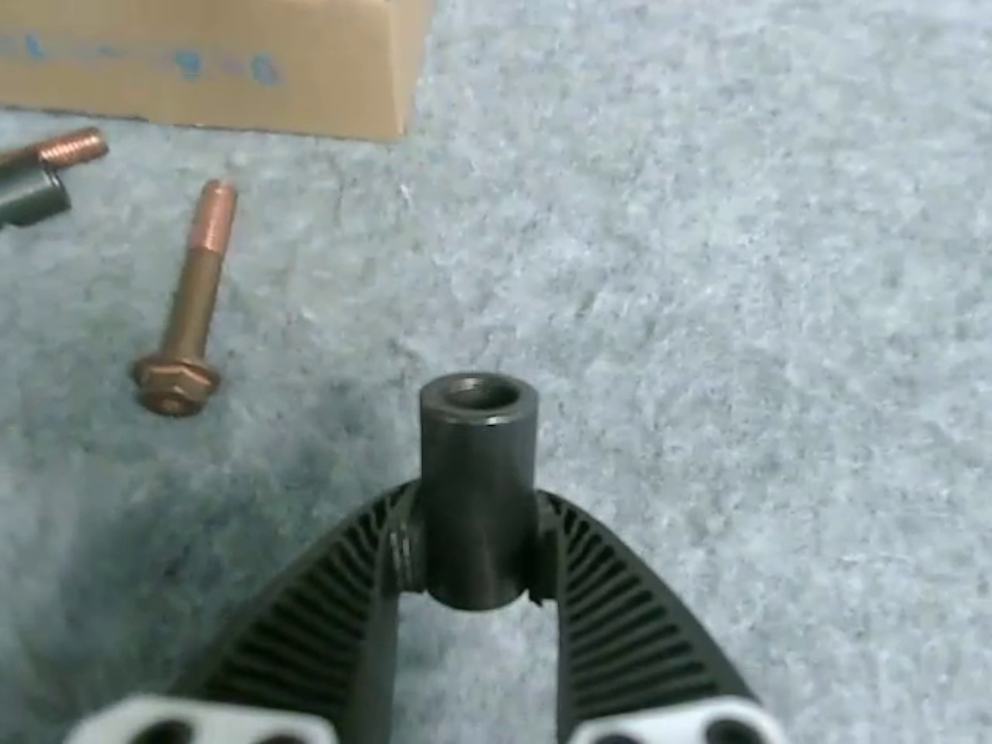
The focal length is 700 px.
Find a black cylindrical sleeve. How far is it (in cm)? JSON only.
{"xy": [476, 464], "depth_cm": 10.7}
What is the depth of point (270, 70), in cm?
20.3
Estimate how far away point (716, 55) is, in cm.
25.0
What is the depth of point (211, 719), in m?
0.07
